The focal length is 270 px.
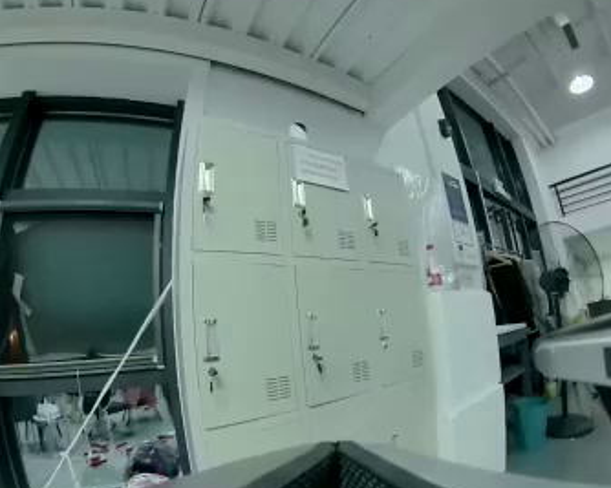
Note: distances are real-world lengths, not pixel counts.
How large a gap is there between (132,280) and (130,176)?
61.1cm

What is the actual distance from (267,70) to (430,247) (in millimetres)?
1398

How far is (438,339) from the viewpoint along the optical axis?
3.235 ft

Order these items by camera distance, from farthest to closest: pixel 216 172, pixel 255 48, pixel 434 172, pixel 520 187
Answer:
1. pixel 520 187
2. pixel 434 172
3. pixel 255 48
4. pixel 216 172

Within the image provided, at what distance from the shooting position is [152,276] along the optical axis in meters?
1.277

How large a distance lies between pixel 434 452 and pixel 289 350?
0.784 m

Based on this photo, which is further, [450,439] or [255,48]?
[255,48]

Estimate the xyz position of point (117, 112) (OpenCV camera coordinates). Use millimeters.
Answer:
(-1131, -840, 1513)

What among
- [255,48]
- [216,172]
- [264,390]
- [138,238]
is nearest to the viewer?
[264,390]

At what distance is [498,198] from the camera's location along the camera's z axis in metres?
3.571

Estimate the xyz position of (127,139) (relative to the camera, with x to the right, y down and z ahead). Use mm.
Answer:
(-1056, -655, 1524)

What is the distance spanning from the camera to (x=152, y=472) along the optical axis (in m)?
1.073

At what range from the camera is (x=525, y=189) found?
15.618ft

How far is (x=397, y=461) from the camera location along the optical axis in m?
0.073

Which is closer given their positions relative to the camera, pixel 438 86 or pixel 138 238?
pixel 138 238

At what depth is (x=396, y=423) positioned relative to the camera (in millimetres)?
795

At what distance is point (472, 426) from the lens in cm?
89.4

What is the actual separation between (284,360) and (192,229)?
0.428 m

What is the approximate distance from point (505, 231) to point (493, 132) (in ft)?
7.626

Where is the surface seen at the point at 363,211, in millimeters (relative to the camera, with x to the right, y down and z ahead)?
(214, -127, 1033)

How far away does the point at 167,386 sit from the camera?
3.691 ft

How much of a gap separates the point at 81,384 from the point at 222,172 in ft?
3.626

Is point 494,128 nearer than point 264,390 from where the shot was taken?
No
